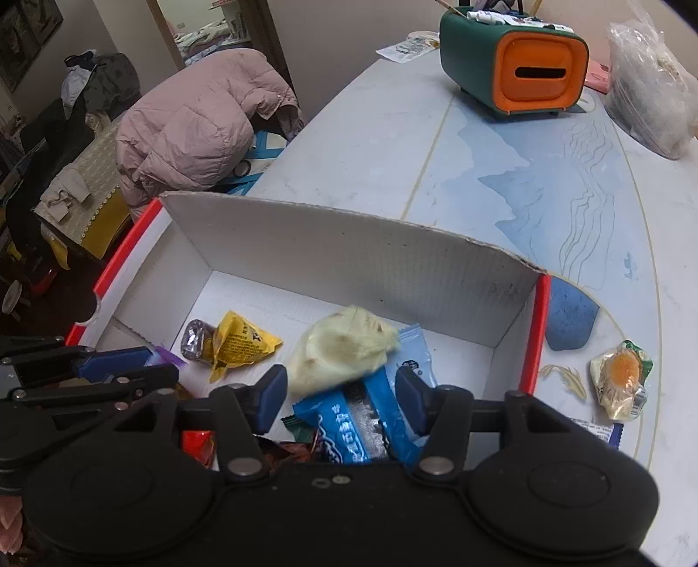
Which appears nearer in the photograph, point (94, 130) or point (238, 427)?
point (238, 427)

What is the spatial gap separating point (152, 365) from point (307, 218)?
0.133 metres

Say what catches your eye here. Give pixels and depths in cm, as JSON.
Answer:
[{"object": "blue packet", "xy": [362, 423], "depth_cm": 17.7}, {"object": "pale yellow packet", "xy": [340, 349], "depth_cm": 16.9}]

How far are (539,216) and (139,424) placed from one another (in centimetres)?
35.1

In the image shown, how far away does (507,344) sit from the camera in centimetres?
18.3

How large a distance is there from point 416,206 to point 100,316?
29.7cm

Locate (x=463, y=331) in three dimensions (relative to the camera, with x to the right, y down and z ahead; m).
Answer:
(0.088, 0.025, 0.223)

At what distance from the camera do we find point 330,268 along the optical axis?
8.84 inches

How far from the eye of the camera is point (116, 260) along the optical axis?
19.9cm

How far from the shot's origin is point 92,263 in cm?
130.3

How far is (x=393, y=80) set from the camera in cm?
46.0

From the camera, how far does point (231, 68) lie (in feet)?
2.271

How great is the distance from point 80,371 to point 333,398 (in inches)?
6.13

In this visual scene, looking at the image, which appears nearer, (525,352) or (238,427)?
(238,427)

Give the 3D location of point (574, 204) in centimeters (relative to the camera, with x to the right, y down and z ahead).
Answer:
(25.5, -10.2, 28.0)

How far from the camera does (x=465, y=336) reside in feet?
0.748

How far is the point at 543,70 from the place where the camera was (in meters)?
0.291
